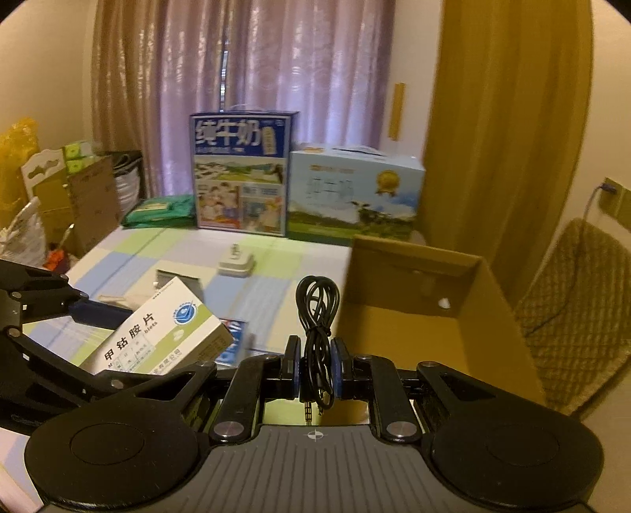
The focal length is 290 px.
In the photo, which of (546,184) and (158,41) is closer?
(546,184)

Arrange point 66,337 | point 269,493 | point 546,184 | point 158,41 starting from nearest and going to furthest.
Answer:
1. point 269,493
2. point 66,337
3. point 546,184
4. point 158,41

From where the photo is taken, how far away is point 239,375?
0.08 m

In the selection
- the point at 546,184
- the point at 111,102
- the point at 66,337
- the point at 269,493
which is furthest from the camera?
the point at 111,102

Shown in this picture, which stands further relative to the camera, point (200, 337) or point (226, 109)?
point (226, 109)

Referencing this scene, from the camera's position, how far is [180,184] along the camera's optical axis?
1595 mm

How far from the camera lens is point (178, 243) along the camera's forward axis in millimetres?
622

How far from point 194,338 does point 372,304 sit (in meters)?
0.37

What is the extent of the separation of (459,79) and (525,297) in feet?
2.13

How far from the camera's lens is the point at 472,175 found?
65.7 cm

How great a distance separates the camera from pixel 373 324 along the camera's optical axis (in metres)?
0.46

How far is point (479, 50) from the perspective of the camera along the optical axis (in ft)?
1.55

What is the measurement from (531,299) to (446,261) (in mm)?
542

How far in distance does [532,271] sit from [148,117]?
1.96 metres

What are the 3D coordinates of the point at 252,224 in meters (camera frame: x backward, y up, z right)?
(-0.661, 0.111, -0.141)

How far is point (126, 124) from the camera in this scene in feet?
4.62

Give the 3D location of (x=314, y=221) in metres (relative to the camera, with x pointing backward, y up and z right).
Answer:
(-0.636, 0.112, 0.002)

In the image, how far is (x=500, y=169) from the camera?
63.5 centimetres

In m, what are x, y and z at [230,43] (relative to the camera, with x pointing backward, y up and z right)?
(-1.130, 1.168, -0.427)

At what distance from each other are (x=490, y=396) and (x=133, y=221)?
2.618ft

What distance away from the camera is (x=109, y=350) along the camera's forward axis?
17.4 centimetres

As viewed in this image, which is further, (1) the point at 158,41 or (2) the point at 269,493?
(1) the point at 158,41

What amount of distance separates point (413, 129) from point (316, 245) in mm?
451
